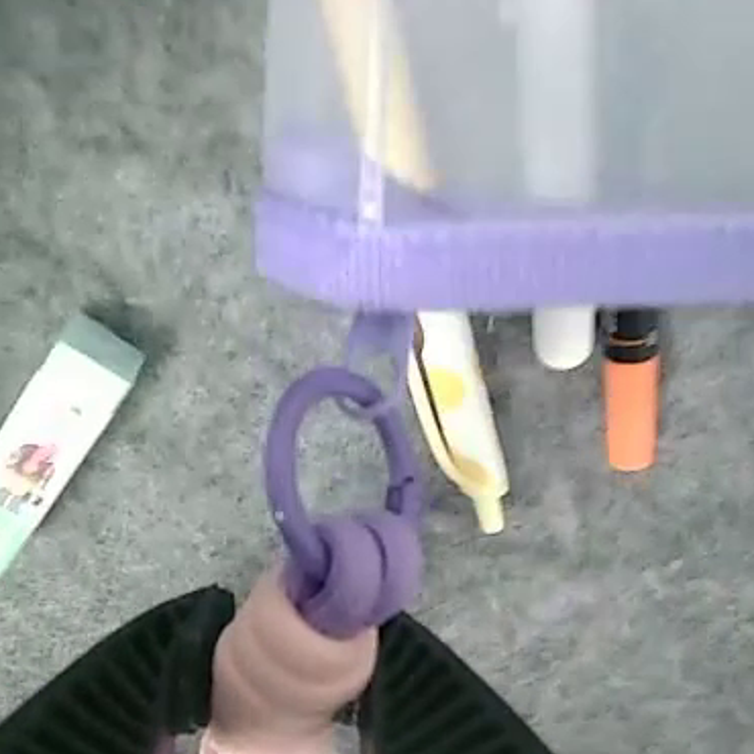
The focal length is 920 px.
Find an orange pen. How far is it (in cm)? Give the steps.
Location: (632, 392)
Opposite edges: (602, 390), (659, 390)
Apparent size = 659 - 602 = 57 px
Actual size: about 1.1 cm
Depth = focal length * actual size / apparent size = 920 * 1.1 / 57 = 17.8 cm
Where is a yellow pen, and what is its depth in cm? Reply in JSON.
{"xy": [453, 410], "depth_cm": 18.9}
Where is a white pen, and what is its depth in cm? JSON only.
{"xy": [561, 341], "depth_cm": 18.3}
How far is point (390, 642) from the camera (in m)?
0.119
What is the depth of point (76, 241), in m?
0.181
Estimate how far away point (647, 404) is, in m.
0.188
